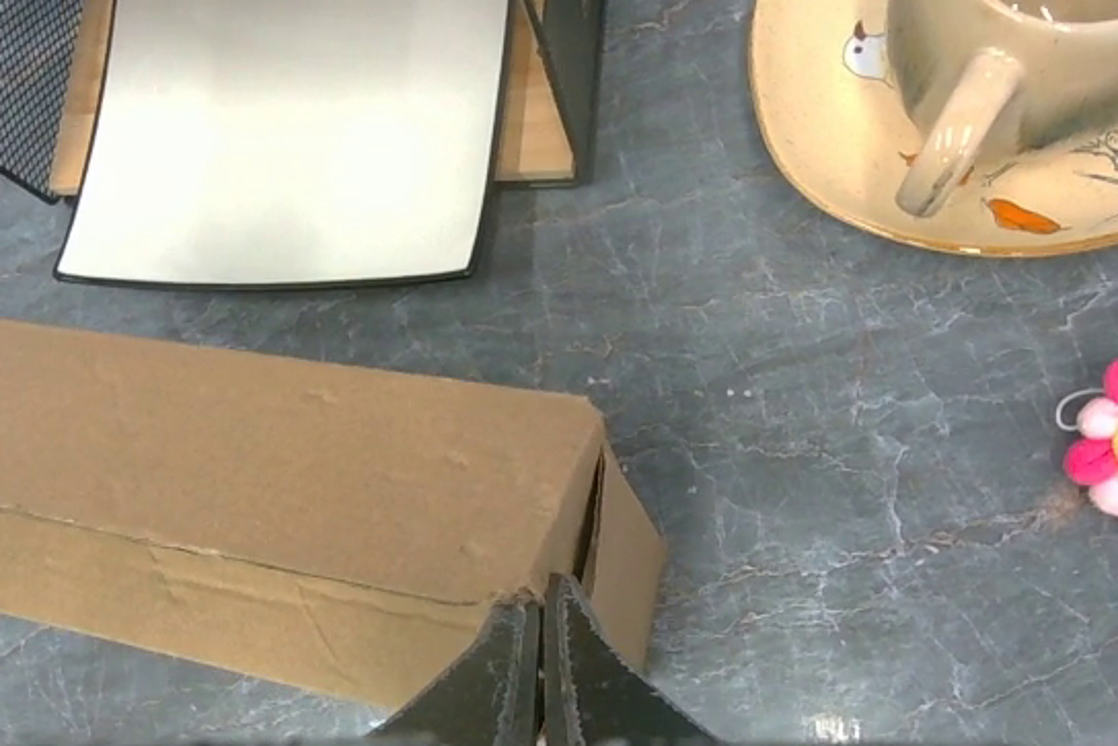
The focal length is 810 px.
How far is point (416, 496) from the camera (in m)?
0.167
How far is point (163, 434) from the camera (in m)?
0.172
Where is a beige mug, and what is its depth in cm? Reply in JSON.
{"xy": [1003, 70], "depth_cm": 25.4}
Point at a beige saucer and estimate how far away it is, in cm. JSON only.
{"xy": [839, 132], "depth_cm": 33.9}
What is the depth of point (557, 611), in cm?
12.4
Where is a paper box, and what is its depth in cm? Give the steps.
Position in the image: (301, 523)
Edges: (250, 673), (292, 361)
Span in the image = sqrt((292 - 250)^2 + (673 - 361)^2) = 315 px
True span ≈ 7.0 cm
Distance from the camera = focal length * true span / span in the image = 810 * 7.0 / 315 = 18.0 cm
